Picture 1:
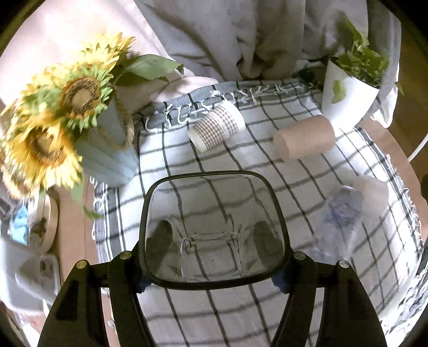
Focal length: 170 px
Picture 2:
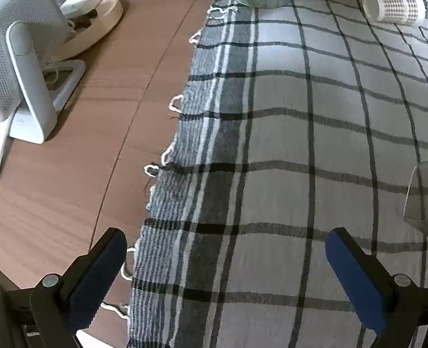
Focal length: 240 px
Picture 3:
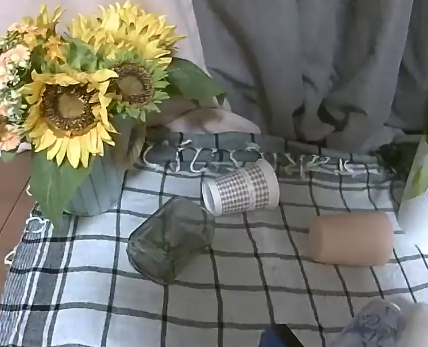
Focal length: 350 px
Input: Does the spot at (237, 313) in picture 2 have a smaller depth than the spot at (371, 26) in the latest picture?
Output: Yes.
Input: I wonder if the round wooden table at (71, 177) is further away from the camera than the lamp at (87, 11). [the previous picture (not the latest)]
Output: No.
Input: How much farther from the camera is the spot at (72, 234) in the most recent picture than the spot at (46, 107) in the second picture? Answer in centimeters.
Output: 19.8
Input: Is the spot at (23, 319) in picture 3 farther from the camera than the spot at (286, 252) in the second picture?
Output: Yes.
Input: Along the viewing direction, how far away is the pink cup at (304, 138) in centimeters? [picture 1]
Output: 23.5
